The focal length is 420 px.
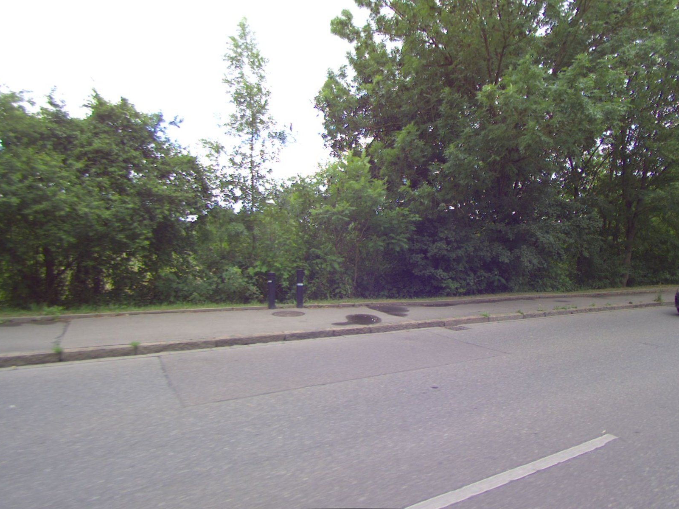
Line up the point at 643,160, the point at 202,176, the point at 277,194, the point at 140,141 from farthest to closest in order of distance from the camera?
the point at 643,160
the point at 277,194
the point at 202,176
the point at 140,141

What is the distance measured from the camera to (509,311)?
10.3 m

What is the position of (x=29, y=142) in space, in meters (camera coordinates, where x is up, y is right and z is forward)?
(2.05, -5.92, 8.27)

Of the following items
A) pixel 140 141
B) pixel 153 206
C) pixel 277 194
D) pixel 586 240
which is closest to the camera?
pixel 153 206

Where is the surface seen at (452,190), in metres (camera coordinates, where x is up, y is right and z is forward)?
(2.19, 4.04, 14.80)

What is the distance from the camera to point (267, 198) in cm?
1315

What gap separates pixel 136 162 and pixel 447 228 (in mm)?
8904

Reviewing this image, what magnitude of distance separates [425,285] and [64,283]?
33.8 feet

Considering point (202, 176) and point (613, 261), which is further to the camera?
point (613, 261)

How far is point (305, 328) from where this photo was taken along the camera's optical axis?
7.57 metres

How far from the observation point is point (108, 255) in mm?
9833

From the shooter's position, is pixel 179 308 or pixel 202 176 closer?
pixel 179 308

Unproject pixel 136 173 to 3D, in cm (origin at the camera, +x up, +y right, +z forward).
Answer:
(192, -500, 1058)

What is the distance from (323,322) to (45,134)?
7.14 m

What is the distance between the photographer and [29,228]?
8843 mm

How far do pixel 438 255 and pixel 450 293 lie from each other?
4.31 feet

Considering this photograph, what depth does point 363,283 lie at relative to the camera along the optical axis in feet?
45.6

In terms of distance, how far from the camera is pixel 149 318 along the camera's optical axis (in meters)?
7.79

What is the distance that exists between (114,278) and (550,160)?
13009mm

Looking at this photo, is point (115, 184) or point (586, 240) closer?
point (115, 184)

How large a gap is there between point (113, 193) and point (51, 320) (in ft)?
9.28

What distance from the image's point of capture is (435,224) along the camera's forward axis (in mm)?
13731

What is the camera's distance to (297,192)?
12679 millimetres
